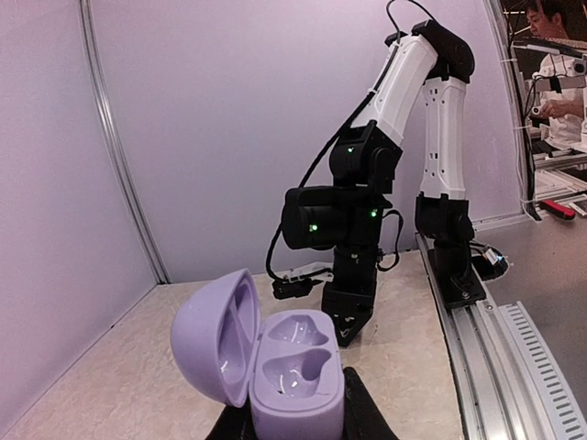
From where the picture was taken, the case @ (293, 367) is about 7.6 cm away.
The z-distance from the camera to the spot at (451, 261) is 49.2 cm.
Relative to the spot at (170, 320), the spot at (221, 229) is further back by 19.4 cm.
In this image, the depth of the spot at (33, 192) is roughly 55.5 cm.
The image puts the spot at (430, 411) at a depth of 28.9 cm.
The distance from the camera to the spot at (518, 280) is 43.5 cm.
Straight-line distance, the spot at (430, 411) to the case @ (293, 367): 31.1 cm.
